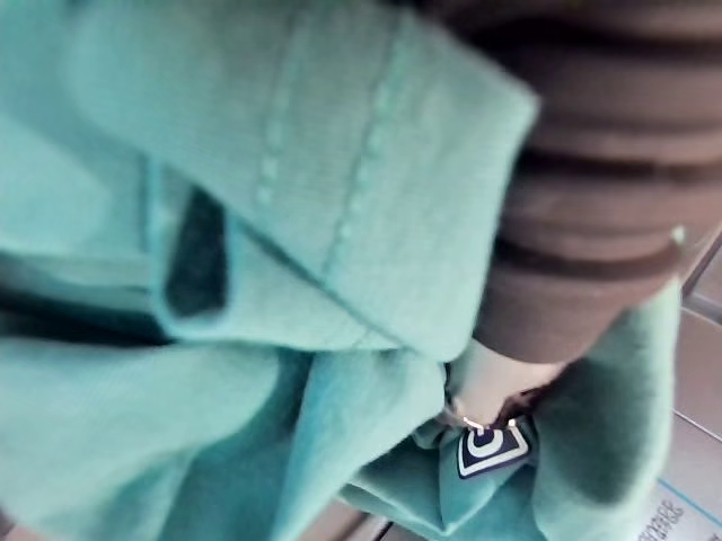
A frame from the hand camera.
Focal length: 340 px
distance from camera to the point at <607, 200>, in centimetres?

5.3 cm.

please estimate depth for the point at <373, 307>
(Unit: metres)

0.062 m.

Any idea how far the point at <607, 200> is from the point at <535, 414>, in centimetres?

6.8 cm.

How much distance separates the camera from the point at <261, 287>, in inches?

2.2 in.

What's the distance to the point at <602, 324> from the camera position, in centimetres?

7.2 cm.

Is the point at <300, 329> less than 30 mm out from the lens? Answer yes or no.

No.

